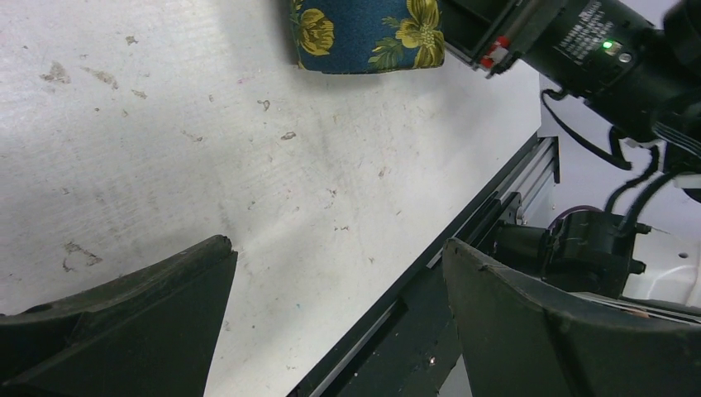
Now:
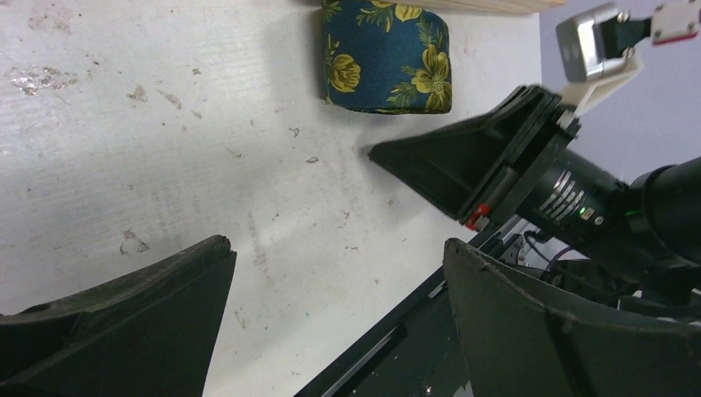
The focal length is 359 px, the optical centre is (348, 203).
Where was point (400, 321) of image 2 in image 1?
[399, 297]
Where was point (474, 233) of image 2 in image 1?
[474, 193]
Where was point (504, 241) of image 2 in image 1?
[502, 201]
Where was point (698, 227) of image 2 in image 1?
moved
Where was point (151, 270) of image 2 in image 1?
on the gripper
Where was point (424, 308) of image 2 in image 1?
[424, 279]
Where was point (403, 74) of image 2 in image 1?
[385, 27]
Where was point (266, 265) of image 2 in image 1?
[246, 260]
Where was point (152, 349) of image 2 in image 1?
on the gripper
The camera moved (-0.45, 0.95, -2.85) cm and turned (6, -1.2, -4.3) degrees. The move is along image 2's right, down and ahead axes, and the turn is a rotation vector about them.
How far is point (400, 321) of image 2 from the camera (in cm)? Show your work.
Match in image 1: (399, 297)
Lens distortion: small
Corrected for the turn = (399, 297) rotated by (-6, 1.2, 4.3) degrees = (400, 343)
Parallax in y = 343 - 321 = 22 px
Pixels from centre = 343 - 203 = 140 px
Depth = (focal length × move down - pixels from centre × move ahead) / parallax = (359 × 0.95 - 140 × (-2.85)) / 22 = (341.05 - (-399)) / 22 = 740.05 / 22 = 33.6 cm
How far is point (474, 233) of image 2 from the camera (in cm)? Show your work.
Match in image 1: (474, 193)
Lens distortion: small
Corrected for the turn = (474, 193) rotated by (-6, 1.2, 4.3) degrees = (482, 241)
Parallax in x = 482 - 474 = 8 px, too small to triangulate
Depth by eye ≈ 44.4 cm
